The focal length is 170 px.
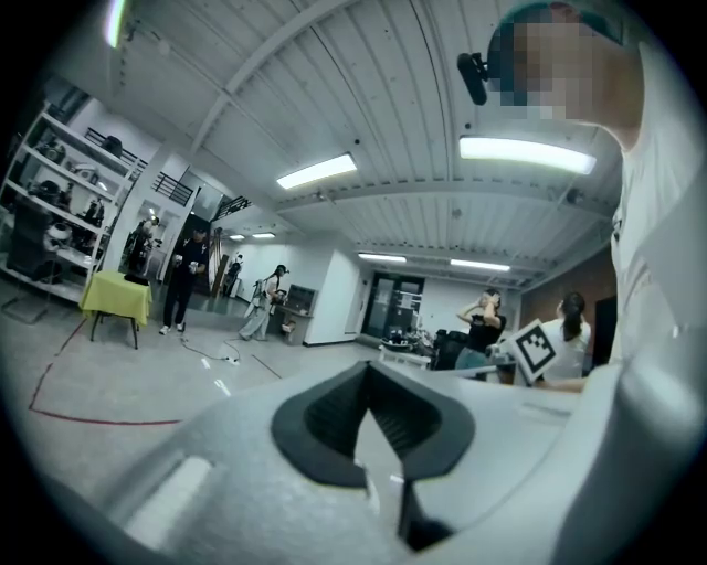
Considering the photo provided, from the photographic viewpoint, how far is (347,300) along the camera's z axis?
192.82 inches

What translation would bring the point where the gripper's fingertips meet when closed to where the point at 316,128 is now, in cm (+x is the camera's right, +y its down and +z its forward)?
(-52.9, -192.4, 146.7)

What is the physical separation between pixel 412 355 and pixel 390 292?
3.533 m

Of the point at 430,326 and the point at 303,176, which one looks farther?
the point at 430,326

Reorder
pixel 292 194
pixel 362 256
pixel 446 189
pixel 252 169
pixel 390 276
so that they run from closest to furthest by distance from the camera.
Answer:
pixel 446 189 < pixel 252 169 < pixel 292 194 < pixel 362 256 < pixel 390 276

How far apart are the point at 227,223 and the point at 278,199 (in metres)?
3.396

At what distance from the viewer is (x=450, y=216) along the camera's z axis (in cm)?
264.6

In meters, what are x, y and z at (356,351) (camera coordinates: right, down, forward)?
(-0.082, 2.037, 4.580)

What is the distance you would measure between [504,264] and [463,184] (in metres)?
2.216

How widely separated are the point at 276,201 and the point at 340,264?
2.262 meters

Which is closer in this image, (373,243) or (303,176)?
(303,176)

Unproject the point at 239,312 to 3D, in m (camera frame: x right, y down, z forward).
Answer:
(-2.867, 0.763, 3.444)

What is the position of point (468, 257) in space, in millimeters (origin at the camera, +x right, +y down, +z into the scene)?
(2600, -556, 3512)

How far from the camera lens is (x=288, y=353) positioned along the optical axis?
9.719 feet

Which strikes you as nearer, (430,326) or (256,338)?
(256,338)

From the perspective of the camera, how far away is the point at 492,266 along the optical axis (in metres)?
2.979

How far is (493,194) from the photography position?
5.234ft

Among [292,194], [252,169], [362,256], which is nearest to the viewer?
[252,169]

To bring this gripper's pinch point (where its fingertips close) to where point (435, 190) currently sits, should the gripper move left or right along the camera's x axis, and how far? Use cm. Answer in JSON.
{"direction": "right", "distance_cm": 101.1}

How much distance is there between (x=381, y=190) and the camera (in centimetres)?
232.8

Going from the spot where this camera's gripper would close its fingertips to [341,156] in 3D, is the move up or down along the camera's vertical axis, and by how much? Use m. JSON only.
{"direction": "up", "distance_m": 1.385}

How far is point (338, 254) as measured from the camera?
437.5 cm

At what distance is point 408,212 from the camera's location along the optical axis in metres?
2.904

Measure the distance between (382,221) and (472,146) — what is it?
96.11 inches

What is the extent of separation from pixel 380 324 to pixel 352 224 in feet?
10.690

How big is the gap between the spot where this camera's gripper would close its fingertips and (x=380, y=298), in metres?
5.388

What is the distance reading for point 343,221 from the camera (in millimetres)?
3808
